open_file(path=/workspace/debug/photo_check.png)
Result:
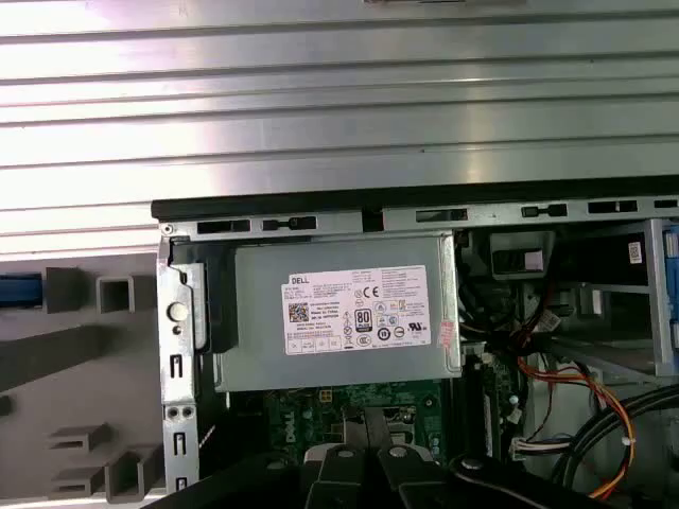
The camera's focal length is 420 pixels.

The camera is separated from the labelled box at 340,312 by 22.2 cm.
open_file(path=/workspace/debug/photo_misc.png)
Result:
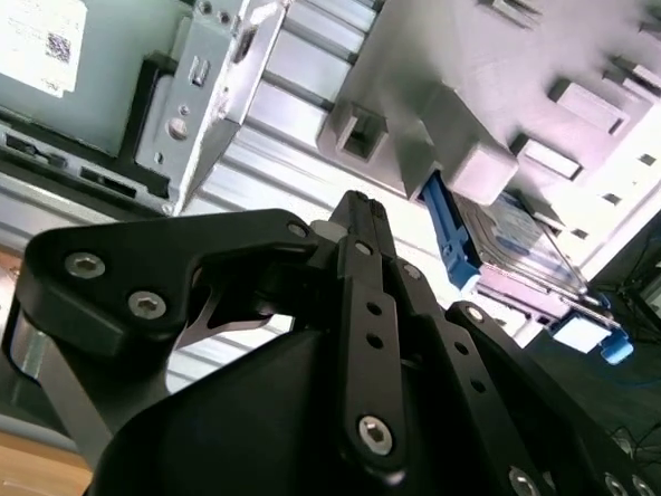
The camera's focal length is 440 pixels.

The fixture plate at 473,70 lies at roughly 32.5 cm from the camera.
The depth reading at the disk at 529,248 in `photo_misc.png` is 28.4 cm.
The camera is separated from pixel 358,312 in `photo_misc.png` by 9.1 cm.
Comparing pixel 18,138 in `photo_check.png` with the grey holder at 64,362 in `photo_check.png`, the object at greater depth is pixel 18,138 in `photo_check.png`.
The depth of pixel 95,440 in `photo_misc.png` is 6.7 cm.
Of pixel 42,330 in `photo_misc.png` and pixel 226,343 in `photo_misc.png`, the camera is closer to pixel 42,330 in `photo_misc.png`.
